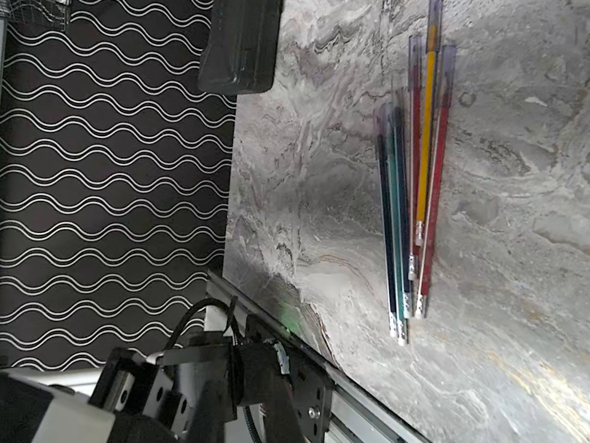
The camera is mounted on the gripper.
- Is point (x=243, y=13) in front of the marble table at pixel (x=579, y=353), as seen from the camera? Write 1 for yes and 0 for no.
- 0
